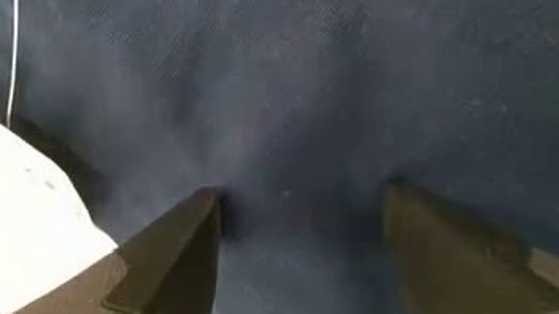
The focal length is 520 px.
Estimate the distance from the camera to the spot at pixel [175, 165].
About 0.121m.
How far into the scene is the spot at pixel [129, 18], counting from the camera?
About 0.109m.
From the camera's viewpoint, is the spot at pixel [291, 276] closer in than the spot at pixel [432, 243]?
No.
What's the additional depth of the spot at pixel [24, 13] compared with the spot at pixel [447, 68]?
About 0.022m.
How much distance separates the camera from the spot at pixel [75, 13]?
About 0.112m.
